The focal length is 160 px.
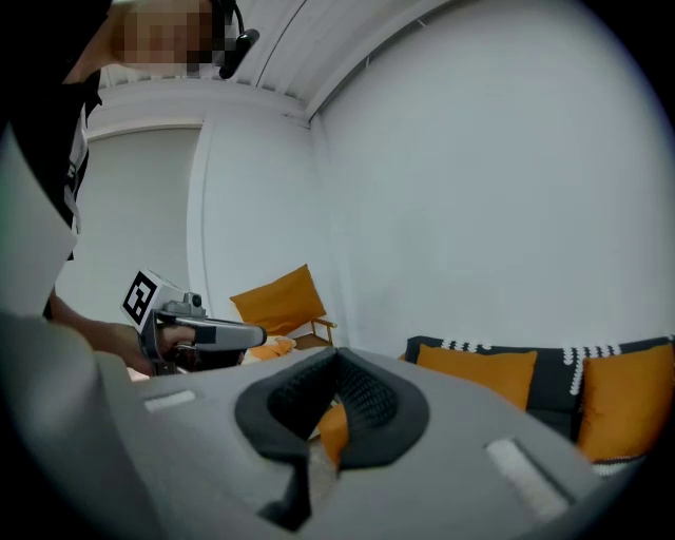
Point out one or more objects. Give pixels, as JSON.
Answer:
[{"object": "blanket", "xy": [547, 375]}]

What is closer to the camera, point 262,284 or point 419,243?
point 419,243

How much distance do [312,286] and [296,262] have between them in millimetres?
226

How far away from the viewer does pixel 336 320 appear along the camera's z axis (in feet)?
4.39

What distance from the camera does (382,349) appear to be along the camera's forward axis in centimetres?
107.8

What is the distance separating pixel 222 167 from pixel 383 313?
1.59m

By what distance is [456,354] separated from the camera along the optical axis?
23.22 inches

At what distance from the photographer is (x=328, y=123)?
51.34 inches

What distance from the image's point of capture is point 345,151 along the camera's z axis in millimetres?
1174

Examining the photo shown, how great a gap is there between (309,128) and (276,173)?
2.777 feet

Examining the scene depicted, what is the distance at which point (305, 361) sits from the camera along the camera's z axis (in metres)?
0.09

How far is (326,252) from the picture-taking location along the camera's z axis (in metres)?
1.36

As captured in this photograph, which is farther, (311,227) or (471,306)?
(311,227)

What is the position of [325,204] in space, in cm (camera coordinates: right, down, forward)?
(-11.3, -57.1, 137.3)

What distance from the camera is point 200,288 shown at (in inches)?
31.07

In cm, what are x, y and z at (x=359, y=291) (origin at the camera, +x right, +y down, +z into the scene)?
(16.3, 18.7, 121.4)

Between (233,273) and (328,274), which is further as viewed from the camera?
(328,274)

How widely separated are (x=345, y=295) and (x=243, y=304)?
30.01 inches
